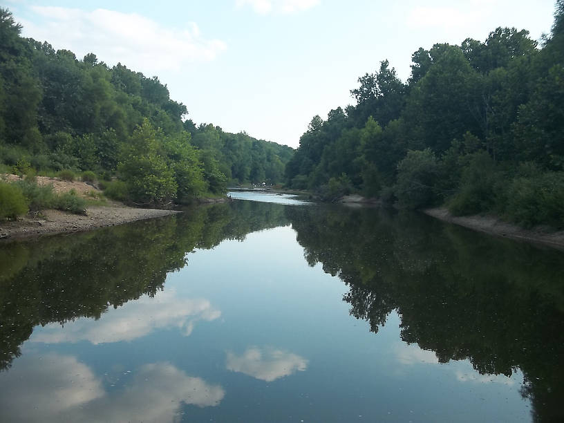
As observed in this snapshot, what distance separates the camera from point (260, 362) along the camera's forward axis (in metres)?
8.38

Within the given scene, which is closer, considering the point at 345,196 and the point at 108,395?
the point at 108,395

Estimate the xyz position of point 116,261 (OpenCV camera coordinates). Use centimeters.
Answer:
(-657, 199, 1714)

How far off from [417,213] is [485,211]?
15.0m

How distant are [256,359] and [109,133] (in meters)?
58.4

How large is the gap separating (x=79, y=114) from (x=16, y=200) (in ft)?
143

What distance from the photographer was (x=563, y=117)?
90.1 ft

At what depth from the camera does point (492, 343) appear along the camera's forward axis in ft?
31.3

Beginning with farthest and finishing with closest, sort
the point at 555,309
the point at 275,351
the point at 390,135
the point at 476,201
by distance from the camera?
the point at 390,135
the point at 476,201
the point at 555,309
the point at 275,351

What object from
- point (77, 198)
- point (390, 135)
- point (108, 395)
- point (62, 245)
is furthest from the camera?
point (390, 135)

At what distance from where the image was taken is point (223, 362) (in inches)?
328

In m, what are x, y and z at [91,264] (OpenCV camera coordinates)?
(-7.21, 2.00, 16.36)

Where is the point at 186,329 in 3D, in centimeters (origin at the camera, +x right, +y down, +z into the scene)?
(-228, 281, 1028)

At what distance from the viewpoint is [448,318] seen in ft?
36.5

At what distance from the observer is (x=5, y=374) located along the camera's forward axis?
7.50 meters

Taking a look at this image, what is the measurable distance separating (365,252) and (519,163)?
20007 millimetres

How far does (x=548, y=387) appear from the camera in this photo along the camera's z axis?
741cm

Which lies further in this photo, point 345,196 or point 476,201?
point 345,196

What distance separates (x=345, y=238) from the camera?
1051 inches

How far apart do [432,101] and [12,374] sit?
170 ft

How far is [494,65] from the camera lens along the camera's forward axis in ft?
175

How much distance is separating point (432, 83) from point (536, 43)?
13272 mm

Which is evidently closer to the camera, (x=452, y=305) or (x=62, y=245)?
(x=452, y=305)
